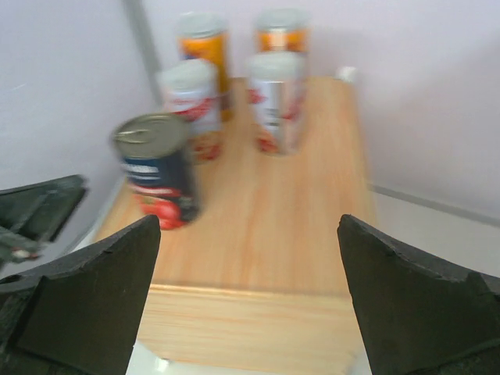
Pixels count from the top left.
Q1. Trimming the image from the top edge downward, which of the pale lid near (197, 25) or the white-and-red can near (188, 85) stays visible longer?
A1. the white-and-red can

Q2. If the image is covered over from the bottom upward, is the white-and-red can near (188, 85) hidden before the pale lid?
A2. yes

